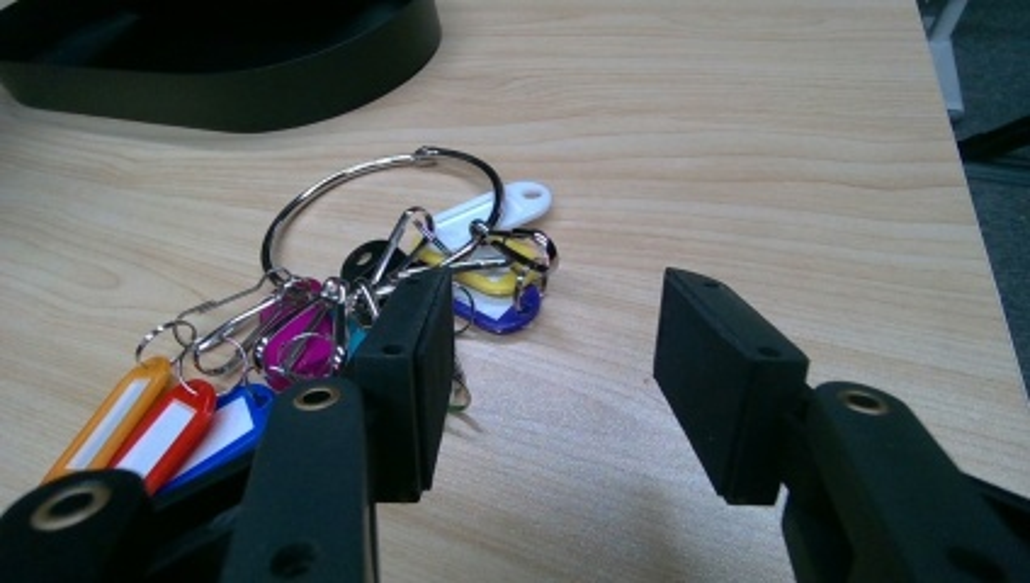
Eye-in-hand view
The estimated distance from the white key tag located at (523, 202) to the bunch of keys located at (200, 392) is 11.3 centimetres.
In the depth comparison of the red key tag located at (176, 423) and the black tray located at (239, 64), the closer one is the red key tag.
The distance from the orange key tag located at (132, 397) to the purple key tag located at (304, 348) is 5.1 centimetres.
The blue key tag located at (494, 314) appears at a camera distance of 15.5 centimetres.
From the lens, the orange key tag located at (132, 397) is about 14.9 centimetres away.
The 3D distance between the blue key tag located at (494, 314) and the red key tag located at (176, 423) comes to 9.0 centimetres.
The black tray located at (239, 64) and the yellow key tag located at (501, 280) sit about 24.7 centimetres from each other.
